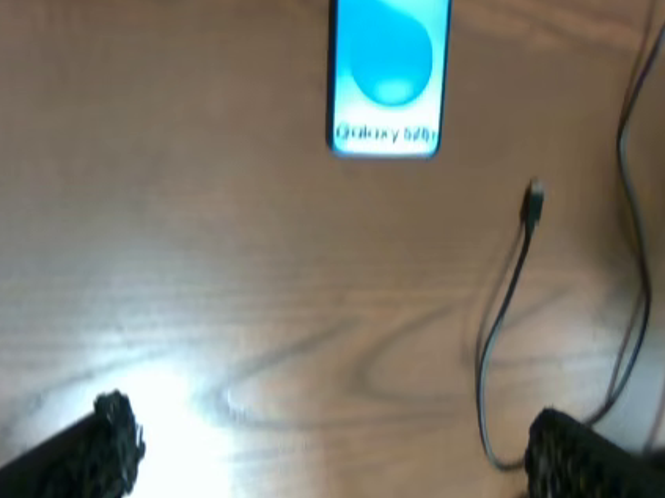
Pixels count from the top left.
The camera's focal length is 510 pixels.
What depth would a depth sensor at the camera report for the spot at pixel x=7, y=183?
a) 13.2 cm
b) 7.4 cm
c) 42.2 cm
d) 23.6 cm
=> d
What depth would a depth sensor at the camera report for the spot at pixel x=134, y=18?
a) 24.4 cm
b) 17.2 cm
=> a
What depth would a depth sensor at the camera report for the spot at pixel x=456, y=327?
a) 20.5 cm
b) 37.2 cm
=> b
